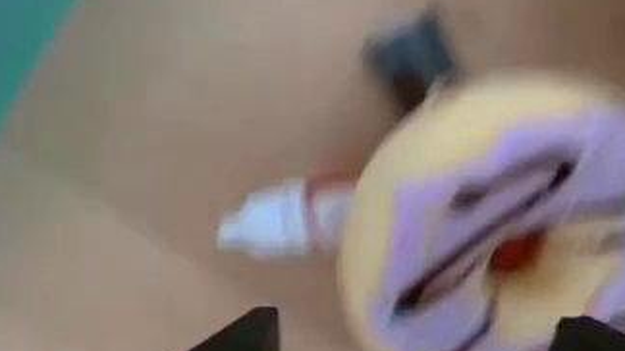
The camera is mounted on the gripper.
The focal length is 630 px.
1. Is distance camera to the small white-capped bottle seen at (x=292, y=216) smaller than 3 in? Yes or no?
No
2. How far off is the spot at (x=87, y=220) from whoever took this picture?
Approximately 7.1 in
3. As seen in the photo, which lies farther from the camera: the spot at (x=253, y=253) or the spot at (x=434, y=189)?
The spot at (x=253, y=253)
4. If you stretched a string from the spot at (x=141, y=220) straight to the small white-capped bottle seen at (x=292, y=216), how long would it be?
Approximately 1.8 in
5. Need to know if the spot at (x=440, y=288) is further from the camera than the spot at (x=191, y=155). Yes or no?
No
6. Is the spot at (x=141, y=220) less than 3 in from the camera? Yes or no?
No
7. Tell me the distance from the viewpoint to the spot at (x=31, y=124).
Approximately 7.1 in
